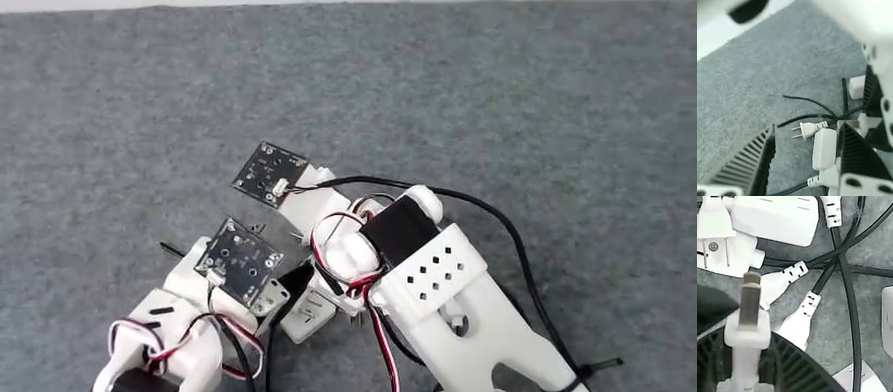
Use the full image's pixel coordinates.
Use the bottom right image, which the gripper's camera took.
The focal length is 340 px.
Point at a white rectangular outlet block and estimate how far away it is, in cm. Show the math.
Pixel: (776, 217)
Endpoints: (727, 203), (816, 223)
Apparent span = √((816 − 727)² + (223 − 203)²) = 91 px
True span ≈ 5.2 cm
Depth = focal length × true span ÷ apparent span = 340 × 5.2 ÷ 91 = 19.4 cm
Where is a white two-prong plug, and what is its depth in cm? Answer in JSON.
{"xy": [747, 325], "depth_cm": 12.4}
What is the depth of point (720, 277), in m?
0.226
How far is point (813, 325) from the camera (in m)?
0.238
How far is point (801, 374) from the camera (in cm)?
11.0
